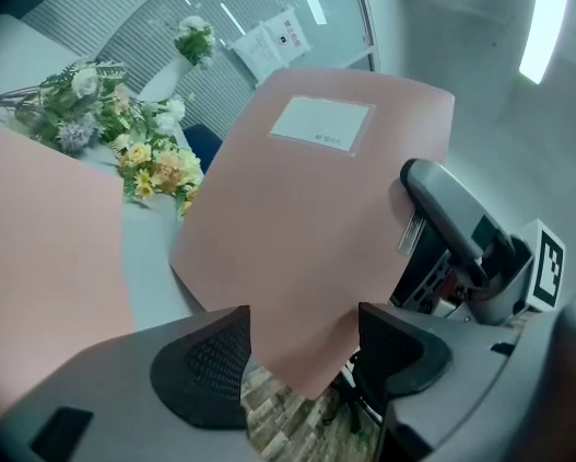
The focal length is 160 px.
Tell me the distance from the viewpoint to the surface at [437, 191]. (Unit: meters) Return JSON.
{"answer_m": 0.074}
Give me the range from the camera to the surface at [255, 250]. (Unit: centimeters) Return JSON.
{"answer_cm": 14.5}
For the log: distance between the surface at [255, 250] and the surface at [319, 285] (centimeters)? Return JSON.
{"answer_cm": 6.6}
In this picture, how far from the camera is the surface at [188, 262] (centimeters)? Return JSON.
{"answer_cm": 18.3}
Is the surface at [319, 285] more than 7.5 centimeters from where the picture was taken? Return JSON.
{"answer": true}
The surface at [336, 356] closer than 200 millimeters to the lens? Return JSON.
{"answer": true}
